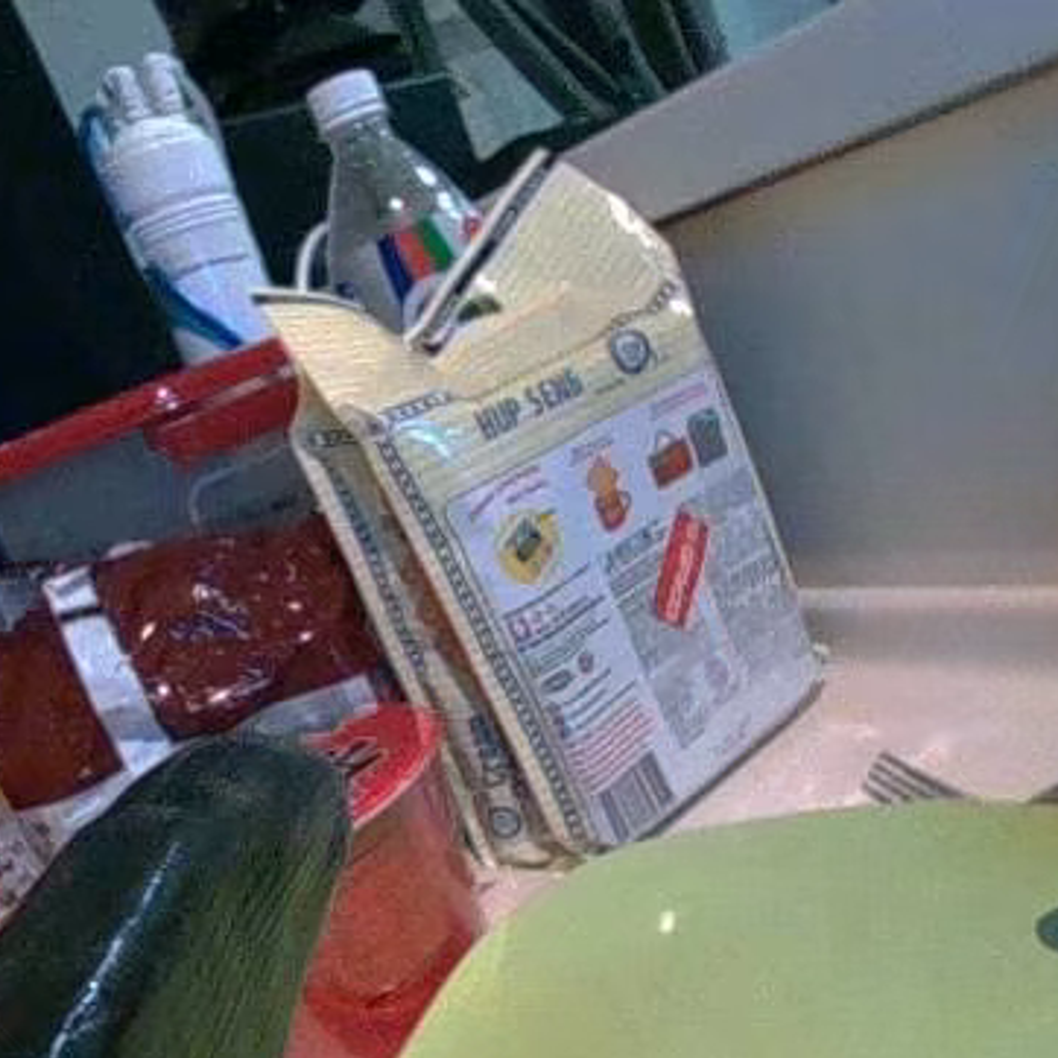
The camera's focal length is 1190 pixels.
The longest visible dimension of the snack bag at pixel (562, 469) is 21.1cm.
